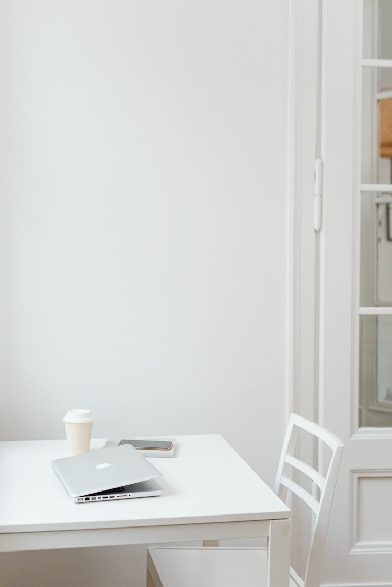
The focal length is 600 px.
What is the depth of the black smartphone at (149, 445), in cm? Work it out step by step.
Opposite edges: (118, 444), (173, 446)
True size across the line of sight ≈ 15.9 cm
Apparent size = √((173 − 118)² + (446 − 444)²) = 55 px
Depth = focal length × true size / apparent size = 600 × 15.9 / 55 = 173.5 cm
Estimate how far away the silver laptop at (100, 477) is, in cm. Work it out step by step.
Opposite edges: (59, 480), (159, 471)
True size across the line of sight ≈ 23.0 cm
Apparent size = √((159 − 59)² + (480 − 471)²) = 100 px
Depth = focal length × true size / apparent size = 600 × 23.0 / 100 = 138.0 cm
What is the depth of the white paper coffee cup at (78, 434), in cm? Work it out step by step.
Opposite edges: (76, 408), (83, 453)
True size across the line of sight ≈ 12.3 cm
Apparent size = √((83 − 76)² + (453 − 408)²) = 46 px
Depth = focal length × true size / apparent size = 600 × 12.3 / 46 = 160.4 cm
